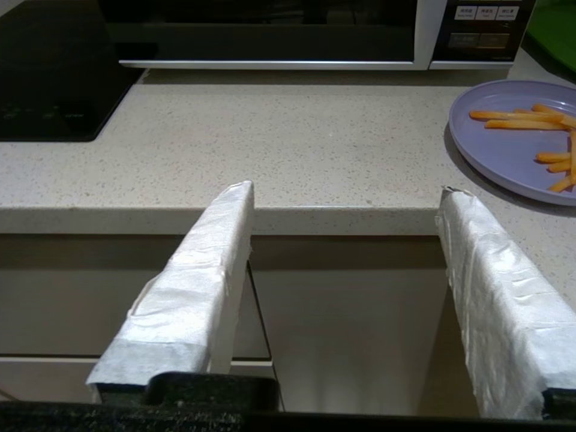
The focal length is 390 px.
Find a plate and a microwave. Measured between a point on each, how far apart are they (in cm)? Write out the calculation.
Plate: at (513, 95), depth ≈ 43.1 cm
Microwave: at (369, 35), depth ≈ 44.4 cm
Offset across the image ≈ 17.6 cm
Depth offset = 44.4 - 43.1 = 1.3 cm
Straight-line distance = √(offset across the image² + depth offset²) = √(17.6² + 1.3²) = 17.6 cm
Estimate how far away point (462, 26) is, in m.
0.422
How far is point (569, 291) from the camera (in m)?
0.283
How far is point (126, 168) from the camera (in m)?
0.392
